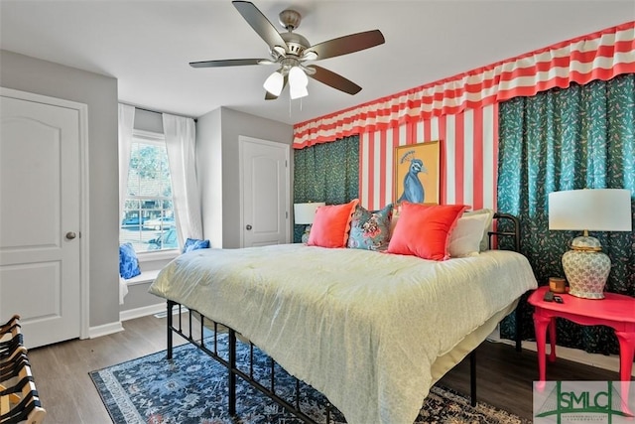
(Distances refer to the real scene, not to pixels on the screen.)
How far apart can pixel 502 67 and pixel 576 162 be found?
3.32 feet

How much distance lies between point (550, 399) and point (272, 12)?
9.82 feet

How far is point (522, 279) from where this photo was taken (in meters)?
2.22

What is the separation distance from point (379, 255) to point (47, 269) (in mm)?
2838

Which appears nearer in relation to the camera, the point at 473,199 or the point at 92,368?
the point at 92,368

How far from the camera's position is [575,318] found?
6.11 feet

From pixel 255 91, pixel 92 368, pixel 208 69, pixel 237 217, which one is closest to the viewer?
pixel 92 368

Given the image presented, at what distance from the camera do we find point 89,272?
9.53 feet

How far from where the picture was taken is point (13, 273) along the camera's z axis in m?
2.54

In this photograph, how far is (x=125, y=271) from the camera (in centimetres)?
355

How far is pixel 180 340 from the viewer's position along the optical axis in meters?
2.81

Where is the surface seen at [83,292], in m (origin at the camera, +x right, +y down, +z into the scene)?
(-2.15, 0.74, 2.85)

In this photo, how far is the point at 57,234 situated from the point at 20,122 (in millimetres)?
969

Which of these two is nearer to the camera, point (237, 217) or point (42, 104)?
point (42, 104)

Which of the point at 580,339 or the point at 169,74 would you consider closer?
the point at 580,339

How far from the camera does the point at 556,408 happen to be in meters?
1.81

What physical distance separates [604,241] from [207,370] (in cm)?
303

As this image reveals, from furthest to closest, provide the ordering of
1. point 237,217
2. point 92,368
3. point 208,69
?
point 237,217 > point 208,69 > point 92,368

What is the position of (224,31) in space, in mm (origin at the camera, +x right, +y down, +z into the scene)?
(-665, -1295, 2221)

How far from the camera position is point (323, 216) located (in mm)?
3109

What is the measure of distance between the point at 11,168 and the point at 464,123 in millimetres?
3950

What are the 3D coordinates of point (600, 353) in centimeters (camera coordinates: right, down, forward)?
(205, 102, 224)

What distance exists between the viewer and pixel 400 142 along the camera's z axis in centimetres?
346
